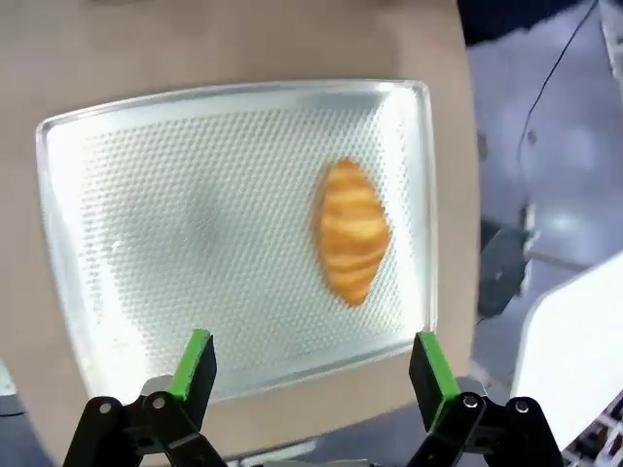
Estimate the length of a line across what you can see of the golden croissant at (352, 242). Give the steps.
True size ≈ 14.4 cm
Opposite edges: (342, 160), (361, 303)
Size in pixels = √((361 − 342)² + (303 − 160)²) = 144 px
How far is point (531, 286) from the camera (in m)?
1.766
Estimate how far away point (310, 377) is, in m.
0.370
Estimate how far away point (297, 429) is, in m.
0.392
